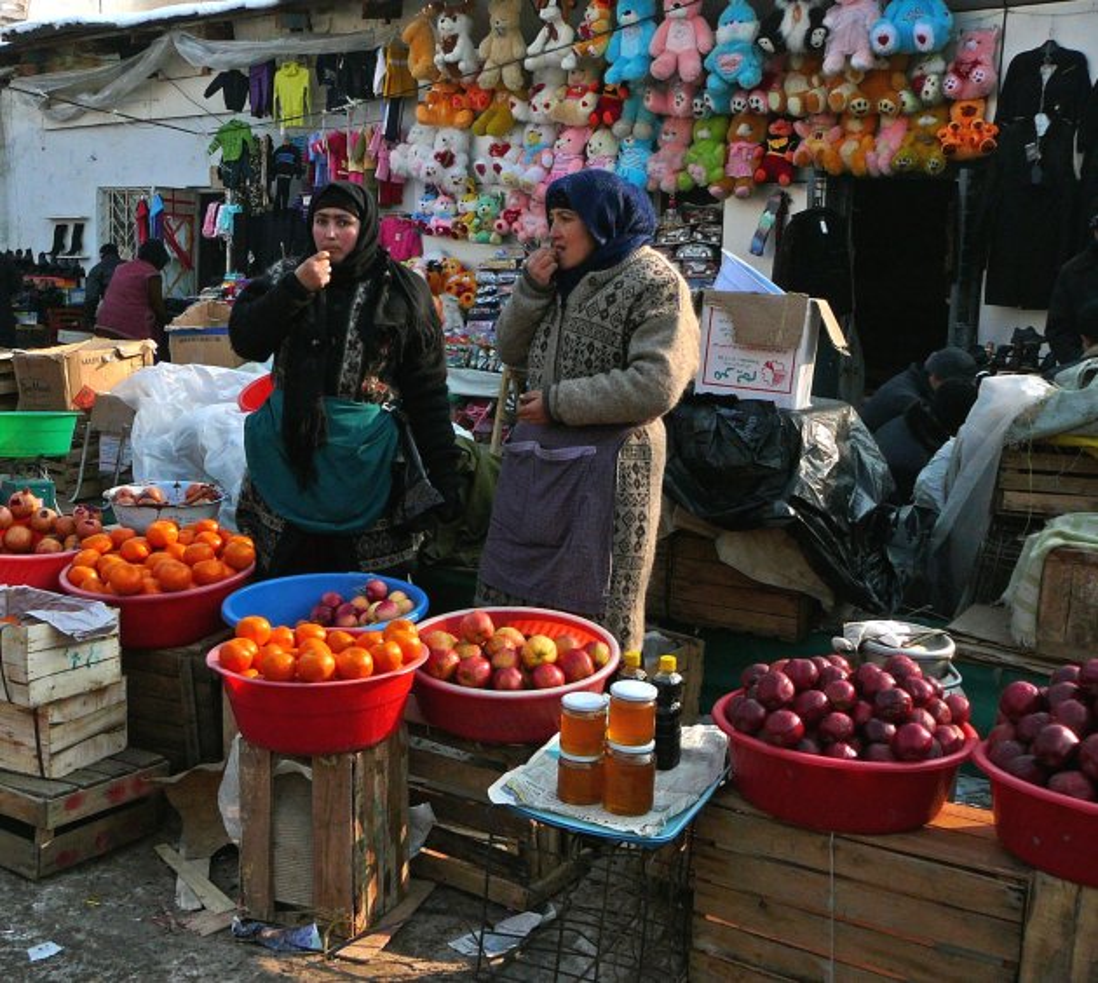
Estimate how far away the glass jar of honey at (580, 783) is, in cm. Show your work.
Edge pixels: (581, 757), (581, 806)
Real span ≈ 11.3 cm
Span in pixels = 806 − 757 = 49 px
Focal length ≈ 1160 px
Distance = focal length × real span ÷ span in pixels = 1160 × 11.3 ÷ 49 = 267.5 cm
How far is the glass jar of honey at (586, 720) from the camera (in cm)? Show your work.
Edge pixels: (584, 691), (584, 758)
Real span ≈ 15.4 cm
Span in pixels = 758 − 691 = 67 px
Distance = focal length × real span ÷ span in pixels = 1160 × 15.4 ÷ 67 = 266.6 cm
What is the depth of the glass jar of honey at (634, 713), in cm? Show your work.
Edge pixels: (631, 679), (631, 747)
Real span ≈ 15.1 cm
Span in pixels = 747 − 679 = 68 px
Distance = focal length × real span ÷ span in pixels = 1160 × 15.1 ÷ 68 = 257.6 cm
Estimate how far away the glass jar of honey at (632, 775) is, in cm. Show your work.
Edge pixels: (628, 745), (628, 817)
Real span ≈ 15.8 cm
Span in pixels = 817 − 745 = 72 px
Distance = focal length × real span ÷ span in pixels = 1160 × 15.8 ÷ 72 = 254.6 cm
